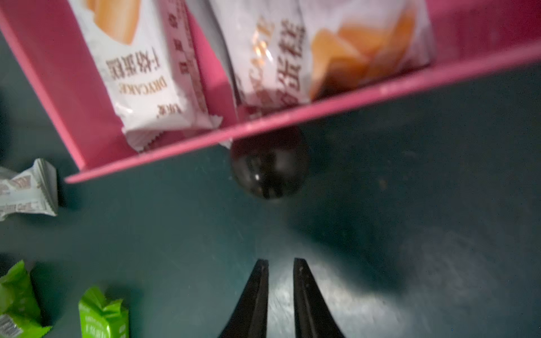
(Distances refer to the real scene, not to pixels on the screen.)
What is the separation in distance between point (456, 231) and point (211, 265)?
15.0 cm

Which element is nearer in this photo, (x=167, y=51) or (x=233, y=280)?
(x=167, y=51)

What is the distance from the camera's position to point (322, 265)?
11.4cm

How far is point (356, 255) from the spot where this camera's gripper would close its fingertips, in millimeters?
48

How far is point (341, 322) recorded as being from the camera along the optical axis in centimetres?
11.1

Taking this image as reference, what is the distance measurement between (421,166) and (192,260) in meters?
0.162

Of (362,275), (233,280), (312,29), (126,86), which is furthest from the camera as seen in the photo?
(233,280)

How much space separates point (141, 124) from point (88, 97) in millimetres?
30

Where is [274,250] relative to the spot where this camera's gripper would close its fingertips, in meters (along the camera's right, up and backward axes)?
(0.000, -0.001, -0.029)

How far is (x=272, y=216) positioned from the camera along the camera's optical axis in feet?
0.408

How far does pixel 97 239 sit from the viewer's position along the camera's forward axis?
18.6 centimetres

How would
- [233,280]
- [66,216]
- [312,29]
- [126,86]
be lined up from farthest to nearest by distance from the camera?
1. [66,216]
2. [233,280]
3. [126,86]
4. [312,29]

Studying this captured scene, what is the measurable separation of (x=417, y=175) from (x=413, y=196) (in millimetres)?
10

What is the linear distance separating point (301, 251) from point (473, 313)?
0.279 ft

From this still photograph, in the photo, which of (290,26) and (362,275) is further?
(362,275)

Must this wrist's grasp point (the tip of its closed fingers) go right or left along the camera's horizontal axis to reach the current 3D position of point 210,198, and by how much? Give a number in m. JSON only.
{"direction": "left", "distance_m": 0.048}

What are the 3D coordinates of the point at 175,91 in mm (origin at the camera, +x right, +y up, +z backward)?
(-43, 30, -83)

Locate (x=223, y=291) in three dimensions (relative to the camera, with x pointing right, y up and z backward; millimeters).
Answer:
(-36, -85, -138)

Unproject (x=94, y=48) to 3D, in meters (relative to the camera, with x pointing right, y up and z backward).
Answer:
(-0.079, 0.048, -0.084)

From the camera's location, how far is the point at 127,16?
2.97 inches

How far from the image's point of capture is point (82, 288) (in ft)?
0.640

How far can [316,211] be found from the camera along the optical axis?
0.115 meters

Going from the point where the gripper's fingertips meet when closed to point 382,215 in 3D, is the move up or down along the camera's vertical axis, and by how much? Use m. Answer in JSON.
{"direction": "up", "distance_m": 0.026}

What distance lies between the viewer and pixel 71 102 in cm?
8.9

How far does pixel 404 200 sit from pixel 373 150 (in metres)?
0.029

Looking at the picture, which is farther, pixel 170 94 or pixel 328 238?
pixel 328 238

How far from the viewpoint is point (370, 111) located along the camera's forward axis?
104 mm
